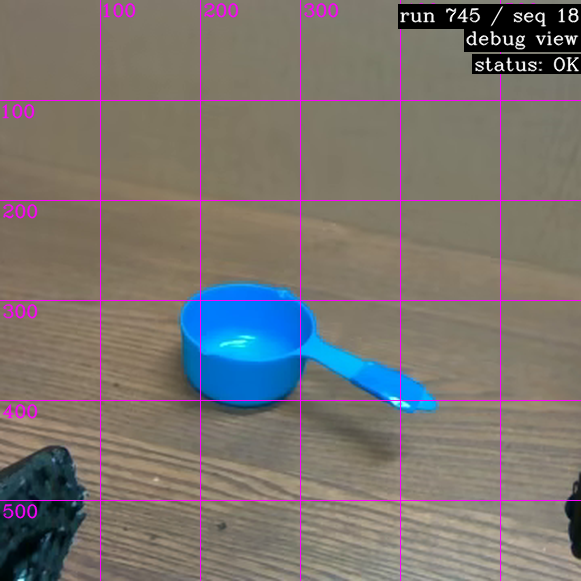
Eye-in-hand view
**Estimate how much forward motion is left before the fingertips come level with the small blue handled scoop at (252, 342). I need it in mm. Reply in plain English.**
The small blue handled scoop at (252, 342) is 259 mm ahead.

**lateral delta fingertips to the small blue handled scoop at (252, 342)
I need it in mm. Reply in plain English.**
62 mm to the left or so.

